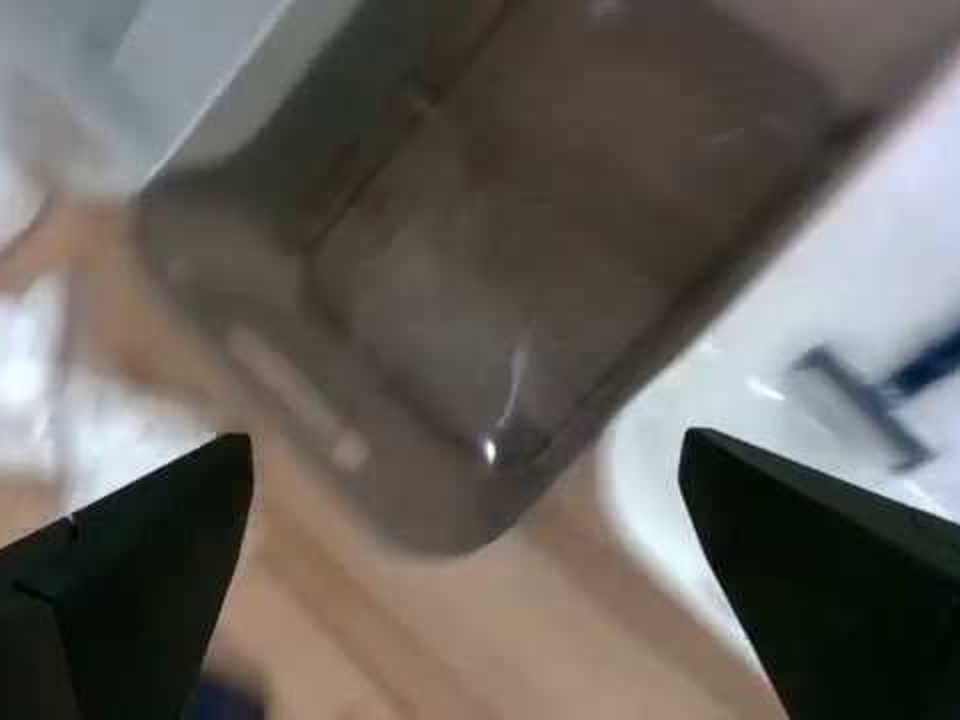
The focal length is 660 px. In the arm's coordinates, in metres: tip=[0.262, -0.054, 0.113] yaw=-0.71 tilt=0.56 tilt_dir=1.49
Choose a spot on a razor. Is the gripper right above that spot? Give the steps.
Razor: pixel (925, 379)
Where the gripper would land: (576, 441)
Offset right in the picture ≈ 0.100 m
Offset up in the picture ≈ 0.020 m
Picture right, in the arm's axes = (cos(yaw), sin(yaw)) = (cos(-0.71), sin(-0.71)) = (0.758, -0.652)
Picture up, in the arm's axes = (-sin(yaw), cos(yaw)) = (0.652, 0.758)
Move = offset right × picture right + offset up × picture up = 0.100 × (0.758, -0.652) + 0.020 × (0.652, 0.758) = (0.089, -0.050) m
Goal = tip + move = (0.262, -0.054) + (0.089, -0.050) = (0.351, -0.104) m
Length of the move = √(0.089² + (-0.050)²) = 0.102 m
Lined up (within 0.02 m)? 0.102 ≥ 0.02, so no
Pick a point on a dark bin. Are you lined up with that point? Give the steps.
Dark bin: pixel (545, 299)
Where the gripper would land: (576, 441)
Offset right in the picture ≈ -0.010 m
Offset up in the picture ≈ 0.050 m
Picture right, in the arm's axes = (cos(yaw), sin(yaw)) = (cos(-0.71), sin(-0.71)) = (0.758, -0.652)
Picture up, in the arm's axes = (-sin(yaw), cos(yaw)) = (0.652, 0.758)
Move = offset right × picture right + offset up × picture up = -0.010 × (0.758, -0.652) + 0.050 × (0.652, 0.758) = (0.025, 0.044) m
Goal = tip + move = (0.262, -0.054) + (0.025, 0.044) = (0.287, -0.010) m
Length of the move = √(0.025² + 0.044²) = 0.051 m
Lined up (within 0.02 m)? 0.051 ≥ 0.02, so no
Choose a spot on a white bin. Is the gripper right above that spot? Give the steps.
White bin: pixel (709, 409)
Where the gripper would land: (576, 441)
Offset right in the picture ≈ 0.042 m
Offset up in the picture ≈ 0.011 m
Picture right, in the arm's axes = (cos(yaw), sin(yaw)) = (cos(-0.71), sin(-0.71)) = (0.758, -0.652)
Picture up, in the arm's axes = (-sin(yaw), cos(yaw)) = (0.652, 0.758)
Move = offset right × picture right + offset up × picture up = 0.042 × (0.758, -0.652) + 0.011 × (0.652, 0.758) = (0.039, -0.019) m
Goal = tip + move = (0.262, -0.054) + (0.039, -0.019) = (0.301, -0.073) m
Length of the move = √(0.039² + (-0.019)²) = 0.043 m
Lined up (within 0.02 m)? 0.043 ≥ 0.02, so no
